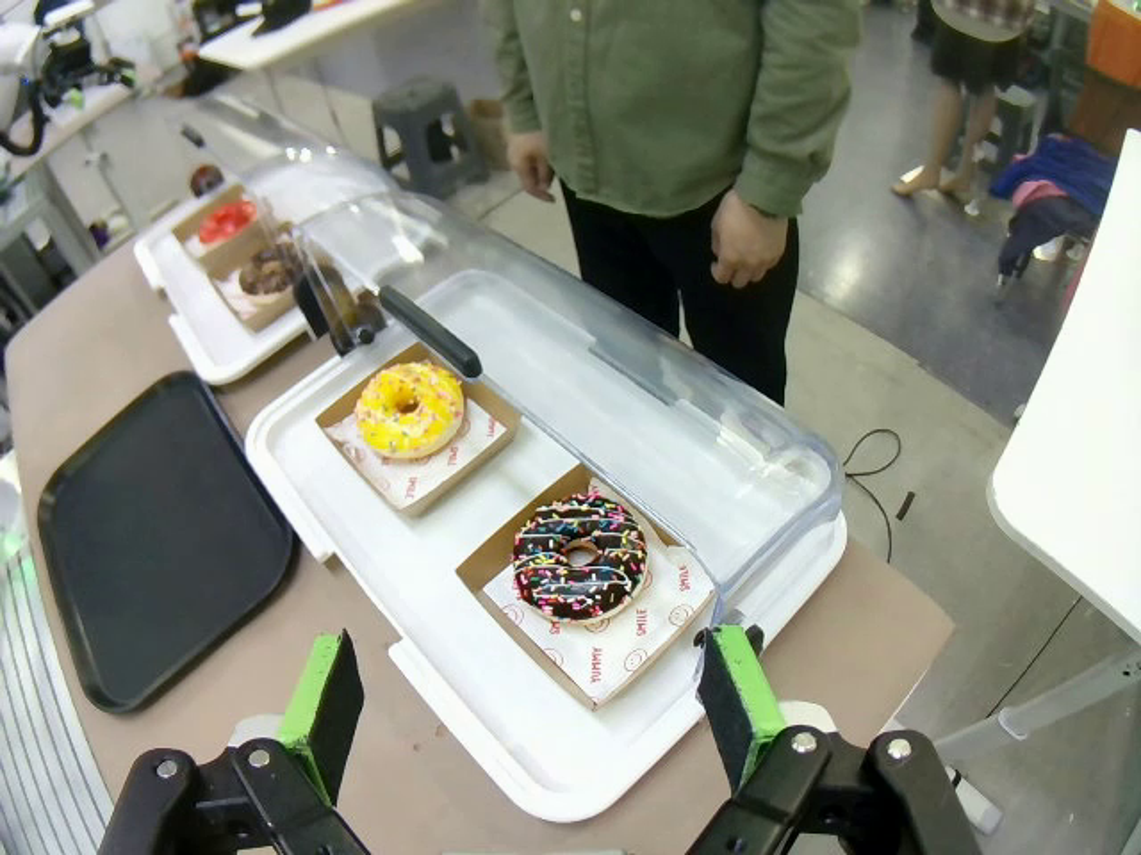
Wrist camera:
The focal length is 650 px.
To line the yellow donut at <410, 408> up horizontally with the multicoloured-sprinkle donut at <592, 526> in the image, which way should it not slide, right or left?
left
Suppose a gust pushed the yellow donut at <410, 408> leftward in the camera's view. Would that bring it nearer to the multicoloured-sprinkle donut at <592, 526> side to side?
no
